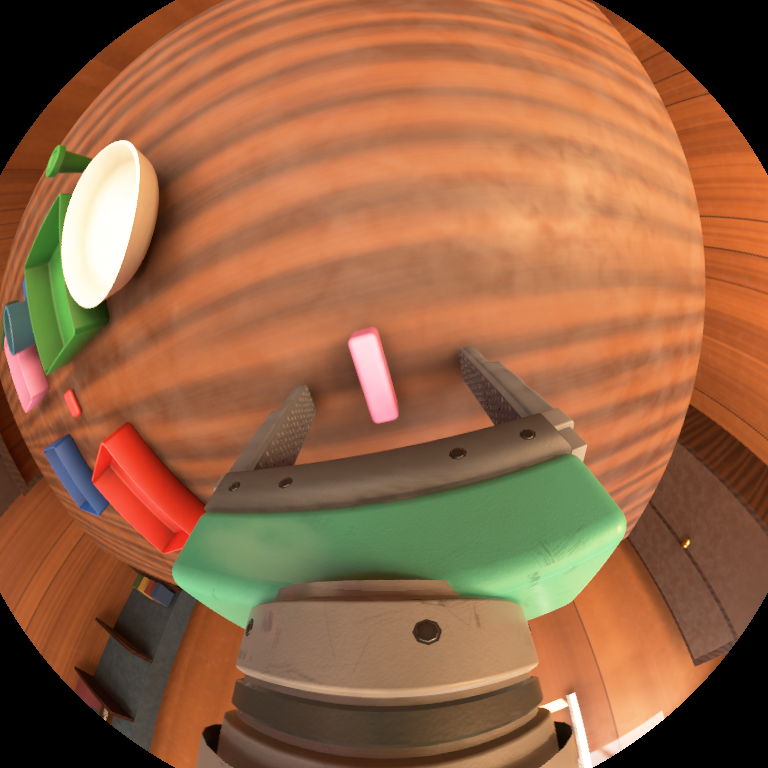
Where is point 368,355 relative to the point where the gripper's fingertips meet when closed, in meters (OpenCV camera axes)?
(-0.010, -0.015, -0.033)

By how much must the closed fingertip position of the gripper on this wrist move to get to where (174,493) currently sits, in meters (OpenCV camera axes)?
(-0.241, 0.127, 0.031)

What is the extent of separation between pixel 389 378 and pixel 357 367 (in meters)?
0.023

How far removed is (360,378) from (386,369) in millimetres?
17

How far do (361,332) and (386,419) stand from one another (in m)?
0.058

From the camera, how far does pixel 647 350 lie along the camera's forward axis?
172 mm

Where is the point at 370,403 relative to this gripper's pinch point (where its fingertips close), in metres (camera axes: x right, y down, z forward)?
(-0.009, 0.014, -0.020)

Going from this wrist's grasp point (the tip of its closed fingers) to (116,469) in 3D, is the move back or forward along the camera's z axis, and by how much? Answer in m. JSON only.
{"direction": "forward", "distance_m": 0.052}

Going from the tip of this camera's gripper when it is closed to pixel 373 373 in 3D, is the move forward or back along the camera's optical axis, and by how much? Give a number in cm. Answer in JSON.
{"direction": "back", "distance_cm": 2.8}

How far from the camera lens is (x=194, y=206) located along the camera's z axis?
0.424 ft

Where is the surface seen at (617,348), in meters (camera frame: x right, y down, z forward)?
(0.214, -0.033, 0.173)

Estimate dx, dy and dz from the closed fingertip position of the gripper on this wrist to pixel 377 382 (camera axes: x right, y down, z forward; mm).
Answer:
(-4, 0, -26)

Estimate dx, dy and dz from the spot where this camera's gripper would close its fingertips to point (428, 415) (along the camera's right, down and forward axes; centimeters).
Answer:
(3.3, 2.5, 1.1)

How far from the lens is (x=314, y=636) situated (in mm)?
24

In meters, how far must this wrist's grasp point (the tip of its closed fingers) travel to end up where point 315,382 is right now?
0.050

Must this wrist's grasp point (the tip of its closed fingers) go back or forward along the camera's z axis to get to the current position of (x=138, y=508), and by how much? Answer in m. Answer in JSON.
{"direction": "forward", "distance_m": 0.062}

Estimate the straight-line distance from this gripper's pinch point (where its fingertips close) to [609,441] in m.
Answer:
0.263

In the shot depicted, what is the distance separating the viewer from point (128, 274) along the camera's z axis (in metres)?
0.116

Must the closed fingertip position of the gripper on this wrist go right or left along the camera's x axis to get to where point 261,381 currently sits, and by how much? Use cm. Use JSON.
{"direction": "left", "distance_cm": 9.3}

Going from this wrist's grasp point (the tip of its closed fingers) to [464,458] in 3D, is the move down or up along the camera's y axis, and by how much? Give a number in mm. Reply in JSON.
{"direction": "down", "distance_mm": 21}
